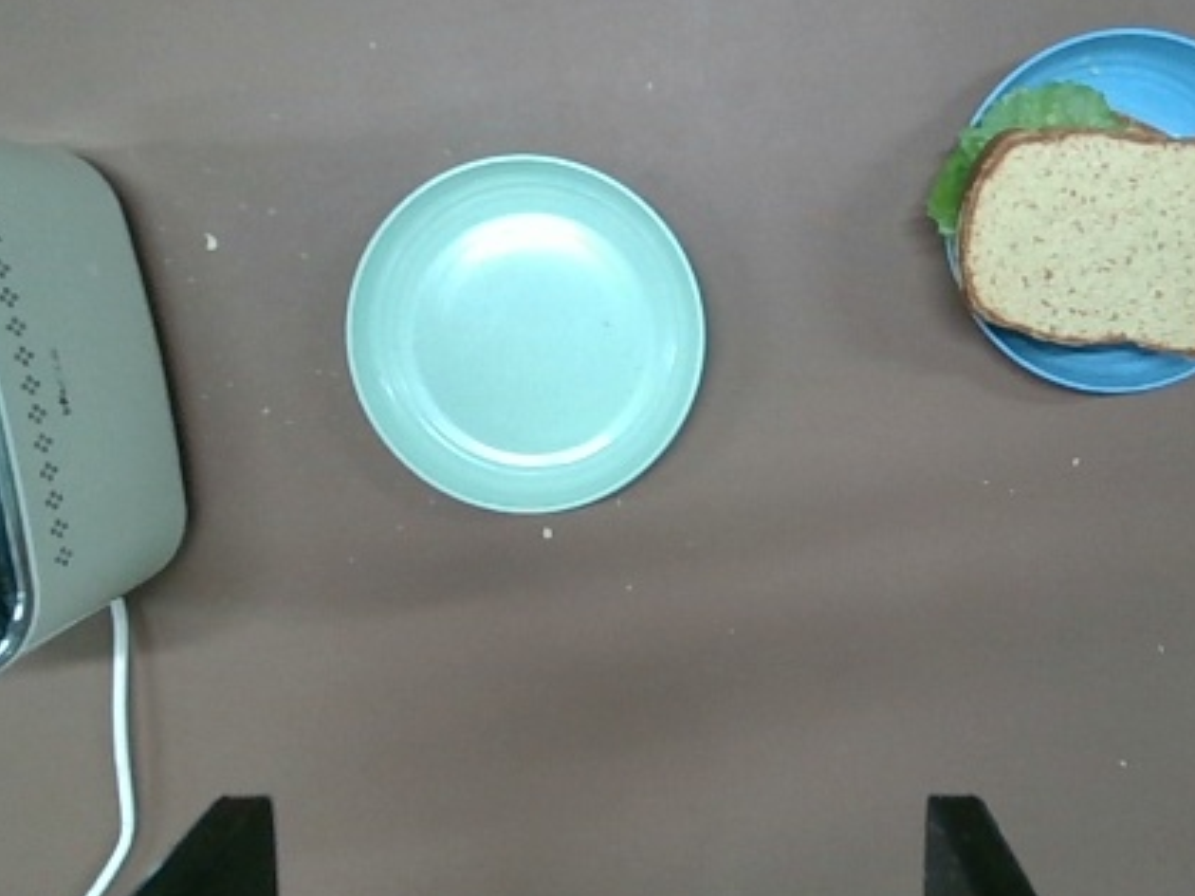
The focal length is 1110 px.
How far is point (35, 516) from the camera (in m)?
0.482
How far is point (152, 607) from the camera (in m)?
0.656
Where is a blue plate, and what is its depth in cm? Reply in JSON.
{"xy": [1162, 78], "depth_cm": 61.8}
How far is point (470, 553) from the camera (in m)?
0.654
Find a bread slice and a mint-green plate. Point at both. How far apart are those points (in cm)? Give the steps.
Bread slice: pixel (1093, 234), depth: about 57.7 cm
Mint-green plate: pixel (524, 297), depth: about 62.9 cm
Difference across the image: about 30.7 cm
Depth difference = 62.9 - 57.7 = 5.2 cm
Total distance = sqrt(difference across the image^2 + depth difference^2) = sqrt(30.7^2 + 5.2^2) = 31.1 cm
